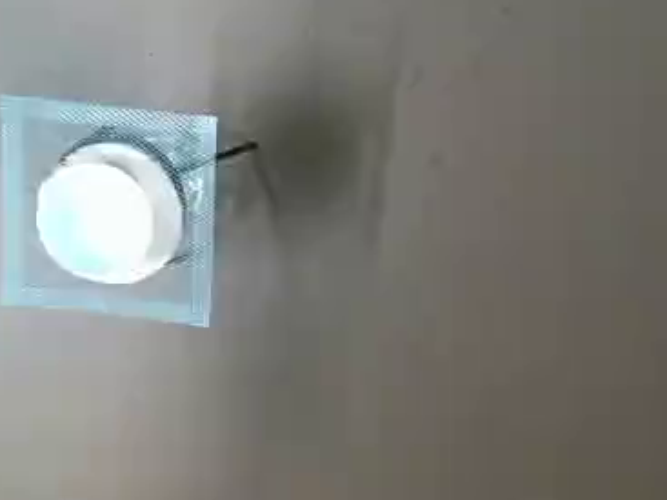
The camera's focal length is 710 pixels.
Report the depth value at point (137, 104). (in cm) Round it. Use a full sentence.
Looking through the camera, point (137, 104) is about 53 cm away.

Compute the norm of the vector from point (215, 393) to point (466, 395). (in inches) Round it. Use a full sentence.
The segment joining point (215, 393) and point (466, 395) has a length of 8 in.

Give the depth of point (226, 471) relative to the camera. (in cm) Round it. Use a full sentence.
From the viewpoint of this photo, point (226, 471) is 59 cm away.

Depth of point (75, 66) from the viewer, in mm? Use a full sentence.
The camera sees point (75, 66) at a depth of 530 mm.

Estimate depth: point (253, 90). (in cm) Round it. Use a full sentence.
Point (253, 90) sits 53 cm from the camera.

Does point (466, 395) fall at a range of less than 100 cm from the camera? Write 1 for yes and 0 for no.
1

